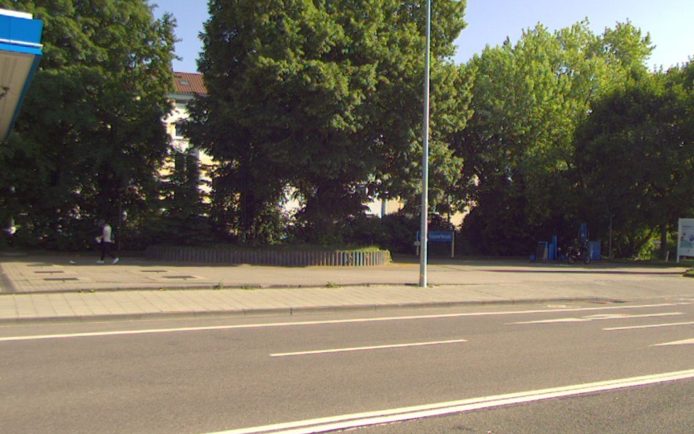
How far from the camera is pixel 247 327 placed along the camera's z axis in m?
9.99

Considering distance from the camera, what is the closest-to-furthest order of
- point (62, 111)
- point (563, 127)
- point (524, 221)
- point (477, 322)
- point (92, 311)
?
point (477, 322) < point (92, 311) < point (62, 111) < point (524, 221) < point (563, 127)

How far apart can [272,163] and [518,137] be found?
785 inches

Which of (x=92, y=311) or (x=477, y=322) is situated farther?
(x=92, y=311)

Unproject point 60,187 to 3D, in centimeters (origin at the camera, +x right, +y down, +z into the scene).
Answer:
(-1450, -147, 3429)

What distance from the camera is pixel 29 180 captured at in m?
34.8

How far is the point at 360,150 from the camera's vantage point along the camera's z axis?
28476 millimetres

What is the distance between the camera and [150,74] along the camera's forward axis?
40.1m

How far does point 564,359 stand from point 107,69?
33341 millimetres

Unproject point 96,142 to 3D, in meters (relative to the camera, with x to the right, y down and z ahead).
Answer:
(-12.86, -3.69, 34.74)

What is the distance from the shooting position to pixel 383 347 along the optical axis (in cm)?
842

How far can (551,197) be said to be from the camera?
139 feet

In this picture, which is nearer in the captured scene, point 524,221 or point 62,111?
point 62,111

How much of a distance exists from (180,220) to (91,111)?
817 cm

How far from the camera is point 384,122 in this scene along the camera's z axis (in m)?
32.9

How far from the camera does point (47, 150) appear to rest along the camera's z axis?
35.8 metres

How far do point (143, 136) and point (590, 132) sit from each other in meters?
24.3

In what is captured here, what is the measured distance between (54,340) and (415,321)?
17.8 ft

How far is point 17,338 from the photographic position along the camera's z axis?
28.7 feet

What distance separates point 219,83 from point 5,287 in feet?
67.1

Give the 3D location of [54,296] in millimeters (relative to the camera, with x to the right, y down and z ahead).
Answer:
(-5526, 1438, 12799)

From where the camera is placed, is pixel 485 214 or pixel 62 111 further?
pixel 485 214

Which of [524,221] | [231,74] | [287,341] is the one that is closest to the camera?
[287,341]
